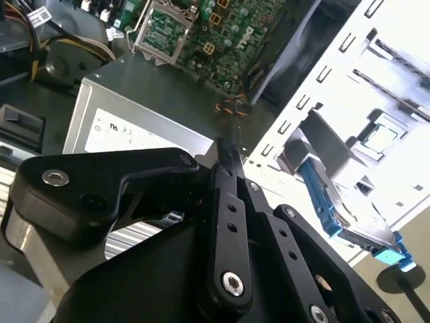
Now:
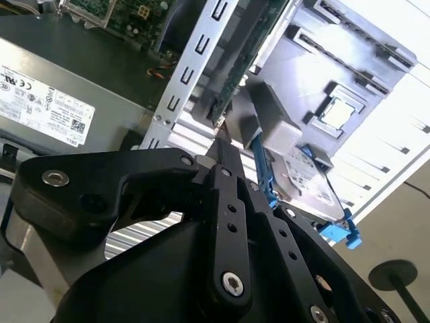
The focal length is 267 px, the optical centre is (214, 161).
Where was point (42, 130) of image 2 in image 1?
hidden
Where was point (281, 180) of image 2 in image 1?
[338, 207]
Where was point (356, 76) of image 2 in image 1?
[400, 104]
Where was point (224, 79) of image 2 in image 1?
hidden
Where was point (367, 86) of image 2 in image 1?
[412, 115]
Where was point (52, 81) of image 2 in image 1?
[152, 127]
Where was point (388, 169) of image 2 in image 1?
[421, 188]
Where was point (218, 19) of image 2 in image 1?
[320, 82]
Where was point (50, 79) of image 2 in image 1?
[150, 126]
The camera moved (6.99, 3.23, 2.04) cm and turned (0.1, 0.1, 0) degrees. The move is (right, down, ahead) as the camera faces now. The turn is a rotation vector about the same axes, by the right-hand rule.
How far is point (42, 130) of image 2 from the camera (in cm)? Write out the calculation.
Same point in image 1: hidden, so can't triangulate
Estimated depth ≈ 21.7 cm
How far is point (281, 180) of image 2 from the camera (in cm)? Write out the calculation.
Same point in image 1: (338, 207)
Lens distortion: small
With the camera's turn undone = (338, 207) rotated by (-0.1, -0.1, 0) degrees = (337, 207)
Disparity in x = 337 - 281 = 56 px
Pixels from centre = 337 - 214 = 123 px
Depth = (focal length · move right - pixels from centre · move ahead) / disparity = (267 · 6.99 - 123 · 2.04) / 56 = (1866.33 - 250.92) / 56 = 1615.41 / 56 = 28.8 cm
